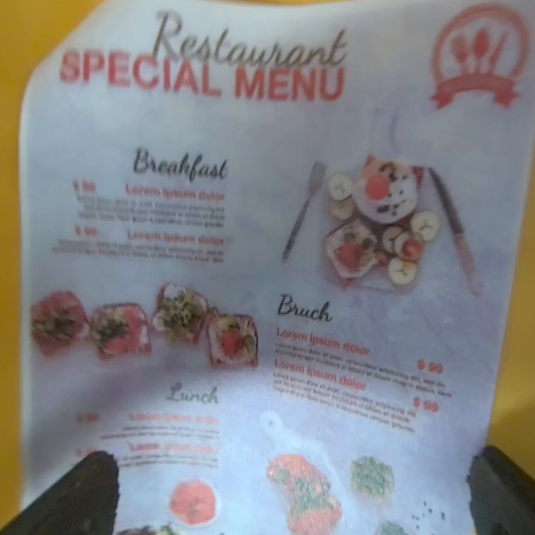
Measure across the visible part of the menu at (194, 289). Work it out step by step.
Physical span ≈ 14.2 cm
Edge pixels: (23, 289), (510, 289)
Apparent span = 510 − 23 = 487 px
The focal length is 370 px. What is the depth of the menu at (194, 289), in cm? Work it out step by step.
Depth = focal length × physical span ÷ apparent span = 370 × 14.2 ÷ 487 = 10.8 cm
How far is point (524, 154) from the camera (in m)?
0.087
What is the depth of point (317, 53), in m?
0.100
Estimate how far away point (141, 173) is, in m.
0.114
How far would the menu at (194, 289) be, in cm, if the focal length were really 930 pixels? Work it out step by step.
Depth = focal length × physical span ÷ apparent span = 930 × 14.2 ÷ 487 = 27.1 cm
